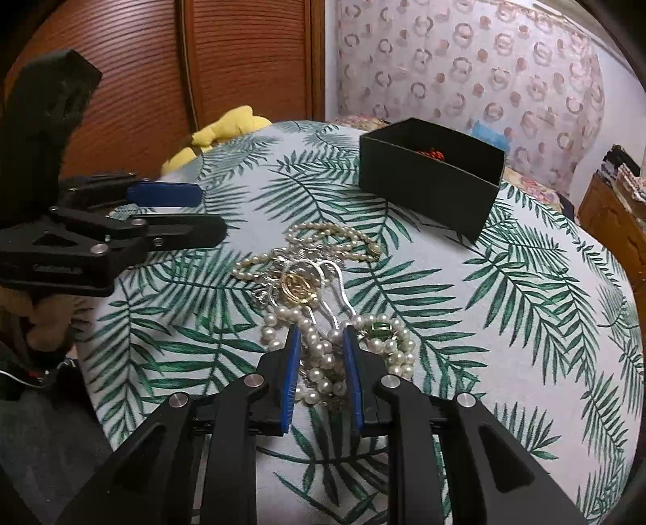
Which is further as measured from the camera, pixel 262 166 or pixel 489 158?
pixel 262 166

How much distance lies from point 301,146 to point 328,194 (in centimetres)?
14.4

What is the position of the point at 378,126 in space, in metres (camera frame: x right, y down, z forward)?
(0.335, -0.855, 1.253)

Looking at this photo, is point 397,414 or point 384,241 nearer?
point 397,414

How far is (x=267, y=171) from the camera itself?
274 mm

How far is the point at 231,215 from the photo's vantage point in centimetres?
21.7

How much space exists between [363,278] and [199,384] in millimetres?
123

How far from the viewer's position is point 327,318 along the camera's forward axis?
0.479 feet

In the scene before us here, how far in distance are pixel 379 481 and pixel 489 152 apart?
0.315m

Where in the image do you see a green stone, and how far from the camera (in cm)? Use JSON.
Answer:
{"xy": [382, 327], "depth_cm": 13.3}

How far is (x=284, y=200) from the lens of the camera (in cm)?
23.0

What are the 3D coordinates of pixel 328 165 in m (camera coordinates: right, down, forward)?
(0.008, -0.127, 0.277)

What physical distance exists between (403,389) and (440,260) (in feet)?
0.419

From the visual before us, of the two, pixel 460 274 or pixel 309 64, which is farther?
pixel 309 64

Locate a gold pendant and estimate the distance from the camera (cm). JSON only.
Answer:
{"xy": [298, 286], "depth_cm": 15.3}

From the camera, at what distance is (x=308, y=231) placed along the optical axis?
0.650 feet

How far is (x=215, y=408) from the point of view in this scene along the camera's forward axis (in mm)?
68

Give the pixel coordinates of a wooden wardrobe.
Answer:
(161, 72)

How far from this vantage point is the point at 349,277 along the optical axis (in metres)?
0.165

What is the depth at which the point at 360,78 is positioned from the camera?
1.686 metres
